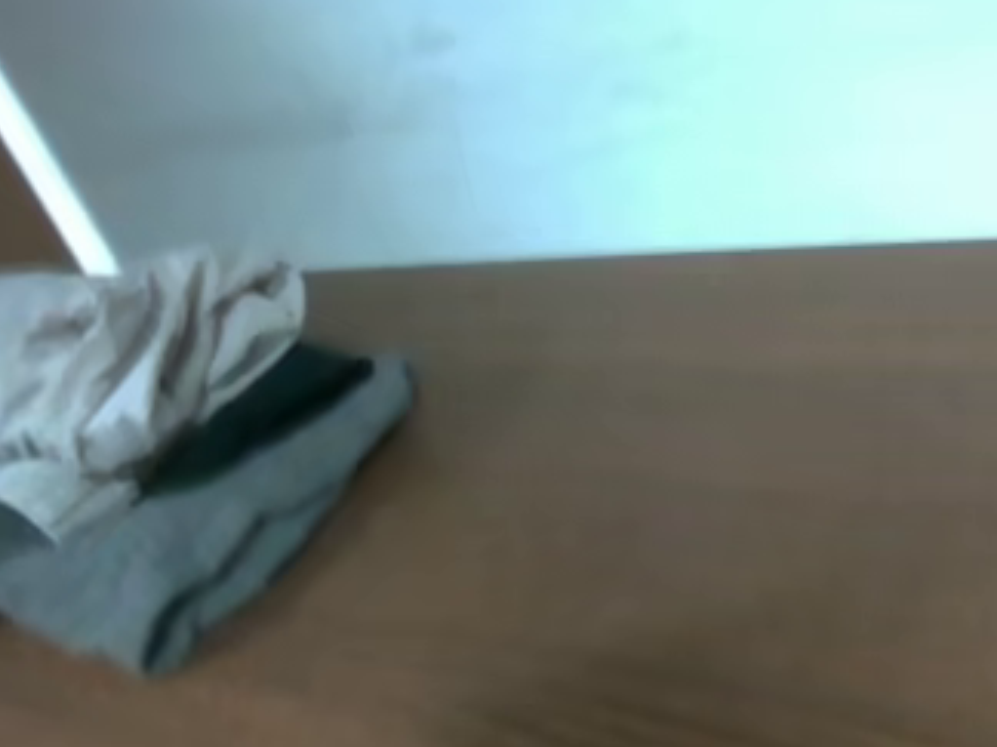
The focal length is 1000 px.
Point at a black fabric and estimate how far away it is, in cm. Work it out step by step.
Position in the image: (315, 376)
Edge pixels: (169, 490), (340, 354)
Size in pixels = √((340 − 169)² + (490 − 354)²) = 218 px
Actual size ≈ 12.7 cm
Distance from the camera = focal length × actual size ÷ size in pixels = 1000 × 12.7 ÷ 218 = 58.3 cm
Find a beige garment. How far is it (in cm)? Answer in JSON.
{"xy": [32, 379], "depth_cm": 49.8}
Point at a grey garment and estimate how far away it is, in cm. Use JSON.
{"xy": [121, 591], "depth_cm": 47.6}
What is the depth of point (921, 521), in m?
0.430
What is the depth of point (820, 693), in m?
0.370
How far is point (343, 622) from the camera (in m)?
0.481
